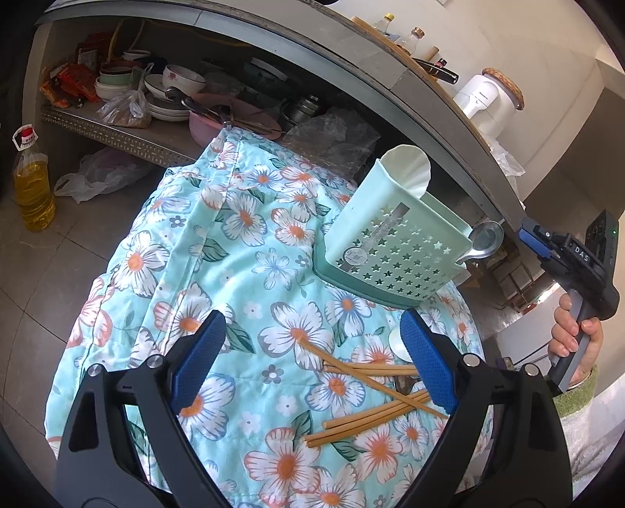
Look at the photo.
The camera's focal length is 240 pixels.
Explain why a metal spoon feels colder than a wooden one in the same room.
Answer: Metal conducts heat away from your hand faster than wood does.
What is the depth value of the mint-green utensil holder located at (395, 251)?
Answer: about 0.248m
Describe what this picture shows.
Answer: A gripper with blue pads reaches over a flower-patterned cloth holding a pale green utensil holder and some wooden sticks, with bowls on a shelf behind and a person's hand holding a device at the right.
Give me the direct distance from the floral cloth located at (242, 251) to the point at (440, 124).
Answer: about 0.410m
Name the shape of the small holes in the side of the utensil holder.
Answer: The small holes are star-shaped.
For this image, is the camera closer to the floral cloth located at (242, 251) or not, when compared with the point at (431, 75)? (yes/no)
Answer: yes
